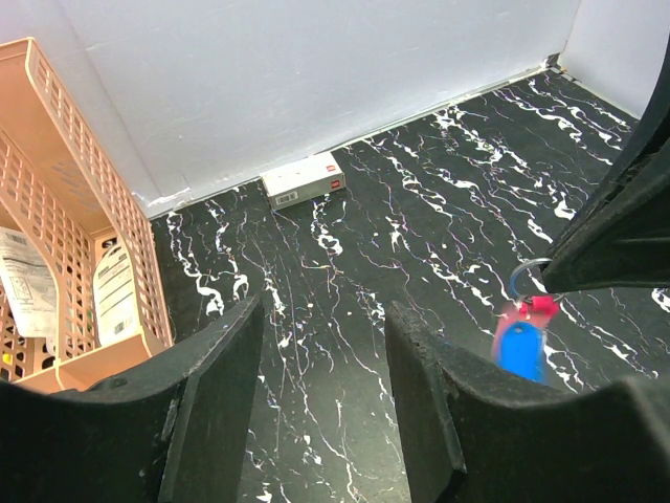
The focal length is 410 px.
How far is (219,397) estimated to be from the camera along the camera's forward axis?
0.091 metres

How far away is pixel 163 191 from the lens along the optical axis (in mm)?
636

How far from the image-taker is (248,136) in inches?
25.05

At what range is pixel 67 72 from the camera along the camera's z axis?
481mm

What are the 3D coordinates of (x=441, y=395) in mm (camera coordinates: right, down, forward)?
(21, 26, 76)

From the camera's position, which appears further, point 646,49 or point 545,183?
point 646,49

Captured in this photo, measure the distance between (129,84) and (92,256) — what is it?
0.238 meters

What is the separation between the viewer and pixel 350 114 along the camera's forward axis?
0.685 m

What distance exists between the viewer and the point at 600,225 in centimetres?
16.9

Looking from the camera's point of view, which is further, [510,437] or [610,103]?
[610,103]

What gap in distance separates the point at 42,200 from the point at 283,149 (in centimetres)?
34.6

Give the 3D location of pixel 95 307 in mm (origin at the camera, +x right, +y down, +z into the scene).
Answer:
(-284, 65, 499)

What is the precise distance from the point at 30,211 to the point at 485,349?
516mm

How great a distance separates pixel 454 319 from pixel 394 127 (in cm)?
37.3

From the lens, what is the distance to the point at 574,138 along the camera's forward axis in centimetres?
63.1

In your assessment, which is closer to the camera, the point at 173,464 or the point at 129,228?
the point at 173,464

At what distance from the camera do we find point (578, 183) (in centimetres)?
57.2

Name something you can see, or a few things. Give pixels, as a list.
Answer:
- keyring [534,304]
